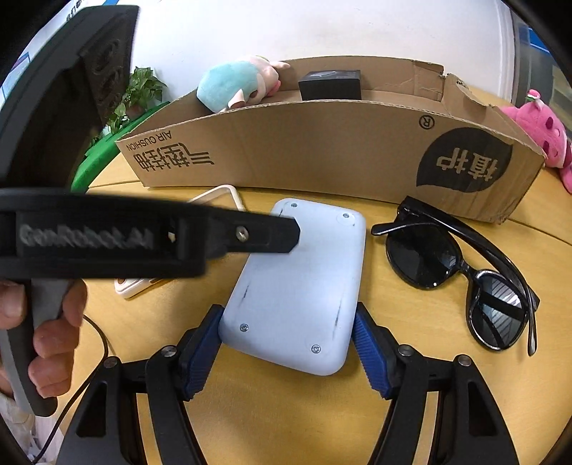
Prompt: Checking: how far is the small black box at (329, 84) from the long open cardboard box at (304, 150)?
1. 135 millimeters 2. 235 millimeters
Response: 2. 235 millimeters

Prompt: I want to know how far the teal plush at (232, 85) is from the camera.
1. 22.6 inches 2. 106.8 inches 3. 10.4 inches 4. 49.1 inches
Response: 3. 10.4 inches

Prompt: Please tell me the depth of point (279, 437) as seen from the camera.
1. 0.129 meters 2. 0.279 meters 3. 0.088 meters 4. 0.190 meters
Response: 3. 0.088 meters

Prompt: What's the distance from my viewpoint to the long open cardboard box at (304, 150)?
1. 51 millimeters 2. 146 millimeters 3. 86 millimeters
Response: 2. 146 millimeters

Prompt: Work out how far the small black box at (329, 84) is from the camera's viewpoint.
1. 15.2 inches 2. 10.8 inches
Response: 2. 10.8 inches

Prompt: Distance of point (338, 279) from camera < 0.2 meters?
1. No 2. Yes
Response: 2. Yes

